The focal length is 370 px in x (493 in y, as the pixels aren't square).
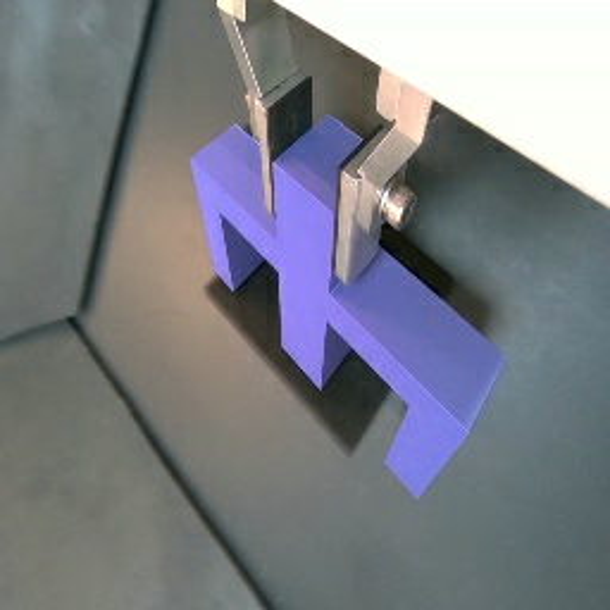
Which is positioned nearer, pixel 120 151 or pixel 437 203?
pixel 437 203

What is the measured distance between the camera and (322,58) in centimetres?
22.6

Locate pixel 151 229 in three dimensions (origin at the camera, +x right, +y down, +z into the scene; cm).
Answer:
(-12.4, -4.7, 31.2)

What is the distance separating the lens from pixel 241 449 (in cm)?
29.1

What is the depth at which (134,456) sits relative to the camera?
1.072 ft

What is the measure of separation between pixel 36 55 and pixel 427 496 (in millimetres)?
359

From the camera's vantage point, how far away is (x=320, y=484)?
0.260 metres

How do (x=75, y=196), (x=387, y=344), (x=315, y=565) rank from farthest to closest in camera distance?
(x=75, y=196) → (x=315, y=565) → (x=387, y=344)

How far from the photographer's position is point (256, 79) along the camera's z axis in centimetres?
12.6

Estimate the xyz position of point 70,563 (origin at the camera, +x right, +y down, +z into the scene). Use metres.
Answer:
(-0.183, 0.156, 0.295)

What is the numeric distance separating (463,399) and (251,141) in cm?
13.5

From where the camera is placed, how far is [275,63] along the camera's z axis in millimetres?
129

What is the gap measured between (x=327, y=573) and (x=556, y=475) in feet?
0.512

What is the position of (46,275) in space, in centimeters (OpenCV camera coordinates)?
(-23.3, -2.0, 34.0)

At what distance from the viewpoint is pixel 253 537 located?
295 mm

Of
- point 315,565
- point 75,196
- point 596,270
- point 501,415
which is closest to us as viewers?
point 596,270

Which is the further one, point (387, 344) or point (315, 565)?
point (315, 565)

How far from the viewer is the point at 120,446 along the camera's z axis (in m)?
0.329

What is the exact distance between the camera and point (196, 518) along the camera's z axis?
309 millimetres

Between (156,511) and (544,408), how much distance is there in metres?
0.289

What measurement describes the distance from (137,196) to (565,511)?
33.8 centimetres

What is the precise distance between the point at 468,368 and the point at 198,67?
0.242m

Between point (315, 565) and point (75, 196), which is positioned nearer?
point (315, 565)
